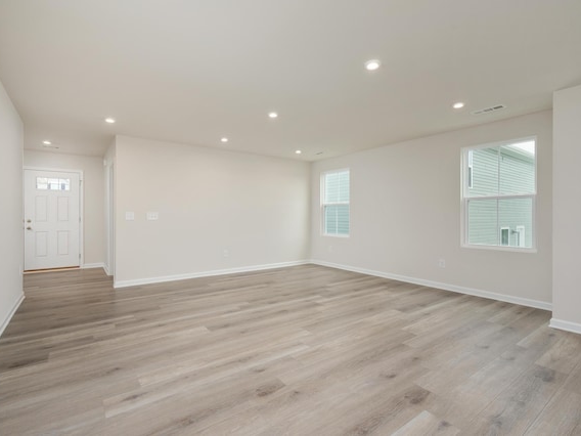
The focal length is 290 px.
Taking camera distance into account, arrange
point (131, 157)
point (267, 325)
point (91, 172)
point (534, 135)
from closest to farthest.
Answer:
point (267, 325)
point (534, 135)
point (131, 157)
point (91, 172)

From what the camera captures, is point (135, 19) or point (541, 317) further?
point (541, 317)

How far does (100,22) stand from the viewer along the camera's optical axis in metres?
1.99

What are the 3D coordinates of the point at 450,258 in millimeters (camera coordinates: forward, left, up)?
(4731, -2530, -639)

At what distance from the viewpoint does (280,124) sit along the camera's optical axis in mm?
4305

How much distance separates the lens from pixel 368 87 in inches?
121

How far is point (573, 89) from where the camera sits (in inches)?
123

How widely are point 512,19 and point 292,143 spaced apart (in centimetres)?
374

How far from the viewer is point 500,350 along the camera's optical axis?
2.63 metres

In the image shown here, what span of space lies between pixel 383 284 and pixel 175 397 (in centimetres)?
400

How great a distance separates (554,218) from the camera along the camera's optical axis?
3256 mm

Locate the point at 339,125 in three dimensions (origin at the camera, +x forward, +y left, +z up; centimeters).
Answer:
(437, -71, 137)

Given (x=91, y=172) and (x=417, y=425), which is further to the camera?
(x=91, y=172)

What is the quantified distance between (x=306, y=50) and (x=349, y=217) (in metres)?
4.41

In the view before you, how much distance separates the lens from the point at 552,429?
66.3 inches

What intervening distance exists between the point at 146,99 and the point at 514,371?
4.34m

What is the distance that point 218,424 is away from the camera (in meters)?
1.64

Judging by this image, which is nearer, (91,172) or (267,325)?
(267,325)

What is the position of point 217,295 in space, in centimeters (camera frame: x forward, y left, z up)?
(429, 109, -114)

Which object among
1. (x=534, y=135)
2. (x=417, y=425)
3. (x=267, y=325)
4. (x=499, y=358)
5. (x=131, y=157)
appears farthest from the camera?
(x=131, y=157)

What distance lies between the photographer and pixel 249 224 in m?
6.27

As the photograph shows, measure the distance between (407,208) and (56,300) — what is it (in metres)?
5.66

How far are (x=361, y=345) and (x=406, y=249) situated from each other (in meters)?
3.07
